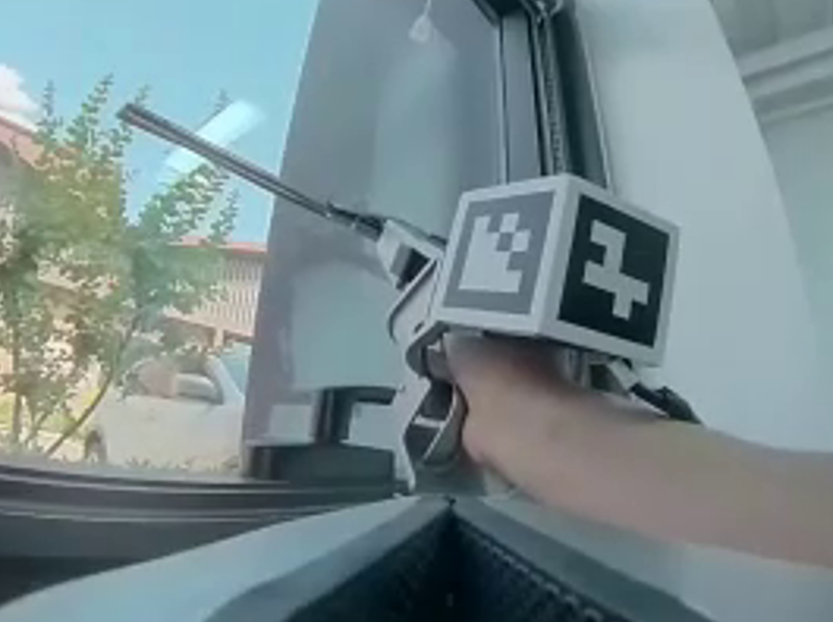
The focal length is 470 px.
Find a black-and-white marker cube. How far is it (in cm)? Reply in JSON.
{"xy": [554, 259], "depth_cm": 17.0}
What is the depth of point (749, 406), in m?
0.47
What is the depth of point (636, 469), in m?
0.17
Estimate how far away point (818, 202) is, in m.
1.71
